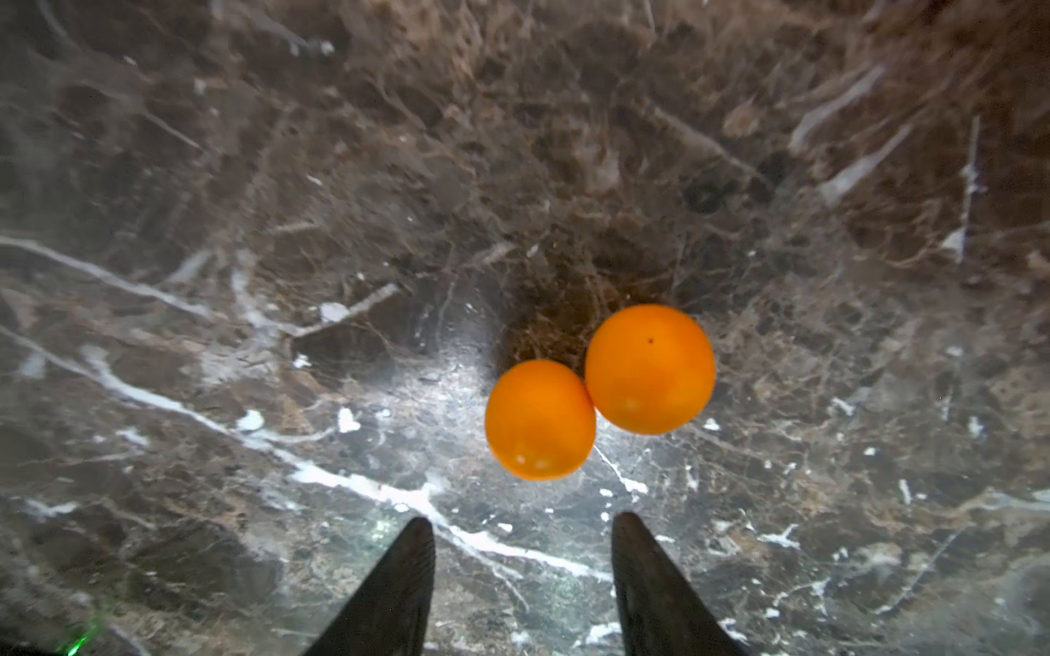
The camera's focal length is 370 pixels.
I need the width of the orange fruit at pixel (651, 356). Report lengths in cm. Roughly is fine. 3 centimetres
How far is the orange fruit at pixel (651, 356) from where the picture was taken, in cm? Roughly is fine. 9 centimetres
